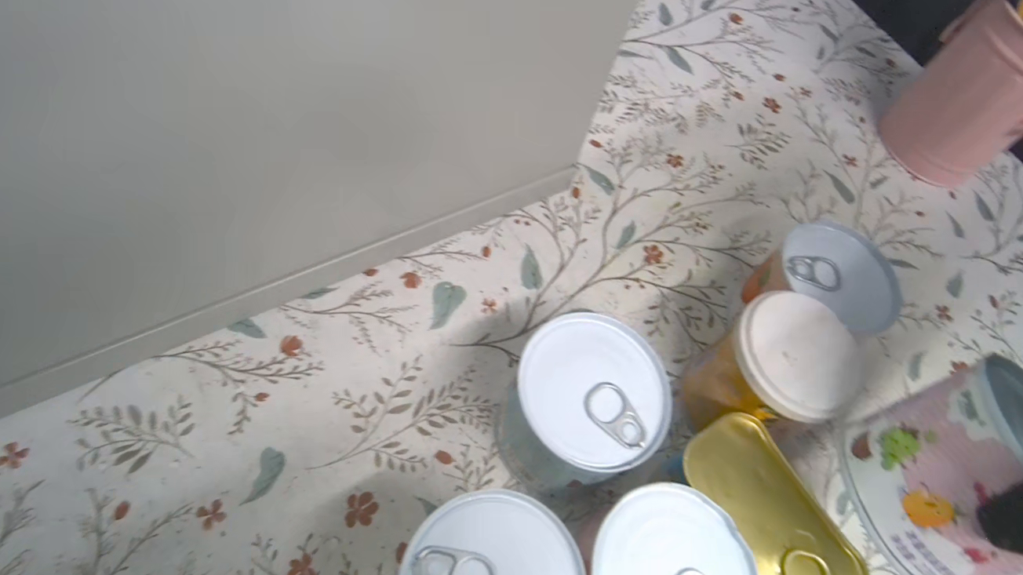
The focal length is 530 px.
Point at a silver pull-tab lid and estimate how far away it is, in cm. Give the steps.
Position in the image: (606, 403)
Edge pixels: (590, 389), (644, 443)
Apparent size = √((644 − 590)² + (443 − 389)²) = 76 px
Actual size ≈ 3.4 cm
Depth = focal length × actual size / apparent size = 530 × 3.4 / 76 = 23.7 cm
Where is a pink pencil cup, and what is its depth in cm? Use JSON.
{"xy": [998, 83], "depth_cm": 38.8}
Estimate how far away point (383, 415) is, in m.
0.29
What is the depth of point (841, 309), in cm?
30.0
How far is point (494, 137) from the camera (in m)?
0.29
